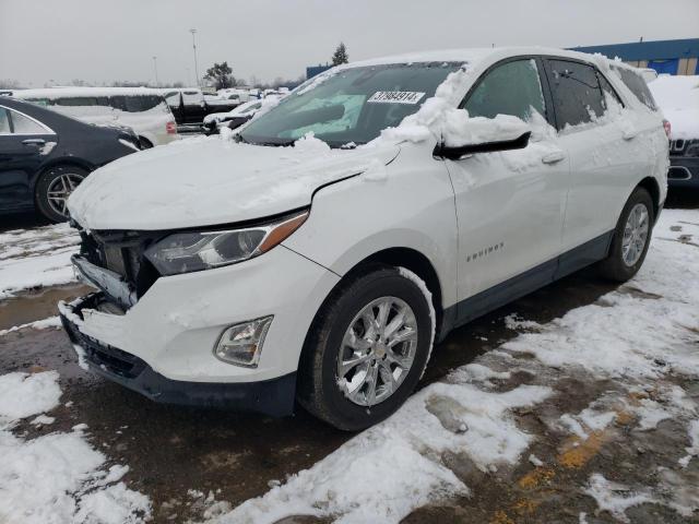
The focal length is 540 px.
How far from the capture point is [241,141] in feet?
10.5

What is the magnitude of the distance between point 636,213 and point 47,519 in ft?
13.5

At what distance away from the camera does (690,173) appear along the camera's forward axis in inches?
256

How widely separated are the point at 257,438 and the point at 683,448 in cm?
185

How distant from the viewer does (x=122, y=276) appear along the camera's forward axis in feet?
7.43

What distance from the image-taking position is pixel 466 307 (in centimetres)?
280

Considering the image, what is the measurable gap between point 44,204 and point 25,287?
2380 millimetres

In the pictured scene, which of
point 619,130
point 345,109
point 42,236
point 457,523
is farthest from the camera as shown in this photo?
point 42,236

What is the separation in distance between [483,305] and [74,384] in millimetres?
2245

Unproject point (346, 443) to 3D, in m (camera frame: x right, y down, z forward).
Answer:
(-0.01, 0.79, 2.36)

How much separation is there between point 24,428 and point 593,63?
414cm

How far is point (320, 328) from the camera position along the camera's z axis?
2117mm

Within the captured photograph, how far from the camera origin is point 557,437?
7.84ft

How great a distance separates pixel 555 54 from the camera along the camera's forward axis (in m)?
3.52

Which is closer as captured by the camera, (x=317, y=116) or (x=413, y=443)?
(x=413, y=443)

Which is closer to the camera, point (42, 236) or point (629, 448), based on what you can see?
point (629, 448)

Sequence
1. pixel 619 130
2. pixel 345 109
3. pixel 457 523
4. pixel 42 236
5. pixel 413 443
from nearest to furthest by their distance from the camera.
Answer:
pixel 457 523 → pixel 413 443 → pixel 345 109 → pixel 619 130 → pixel 42 236

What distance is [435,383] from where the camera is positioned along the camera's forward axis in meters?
2.80

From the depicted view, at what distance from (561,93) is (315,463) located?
8.79 feet

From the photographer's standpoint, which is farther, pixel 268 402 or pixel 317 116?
pixel 317 116

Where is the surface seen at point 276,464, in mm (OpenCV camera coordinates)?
(-304, 848, 2266)

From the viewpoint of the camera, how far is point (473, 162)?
2.68 m

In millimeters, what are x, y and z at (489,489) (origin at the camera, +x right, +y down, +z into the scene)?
(540, 876, 2082)
